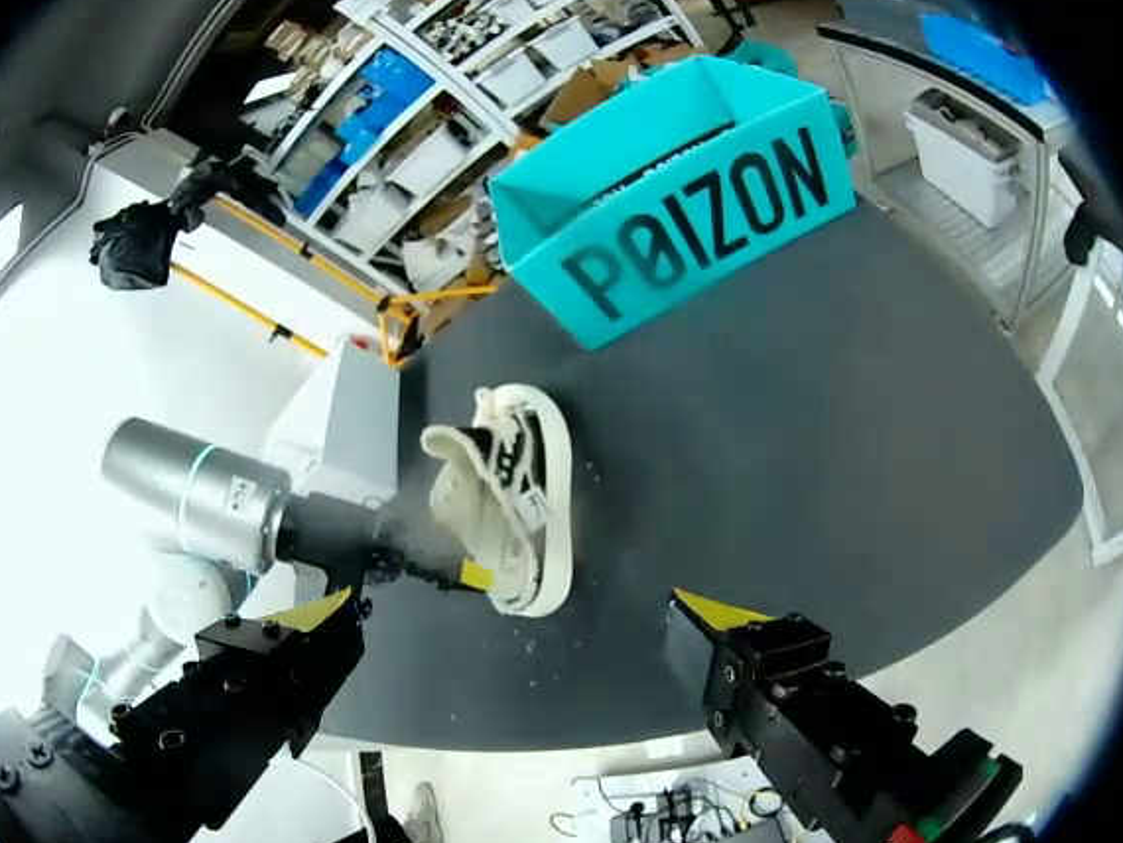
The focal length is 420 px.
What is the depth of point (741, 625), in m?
0.083
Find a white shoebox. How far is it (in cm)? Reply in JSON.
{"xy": [331, 438], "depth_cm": 58.7}
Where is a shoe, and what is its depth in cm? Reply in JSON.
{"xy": [503, 487], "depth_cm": 37.1}
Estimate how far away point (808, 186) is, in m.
0.282
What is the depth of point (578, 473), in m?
0.432
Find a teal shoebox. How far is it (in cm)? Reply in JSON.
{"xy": [708, 164], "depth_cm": 28.2}
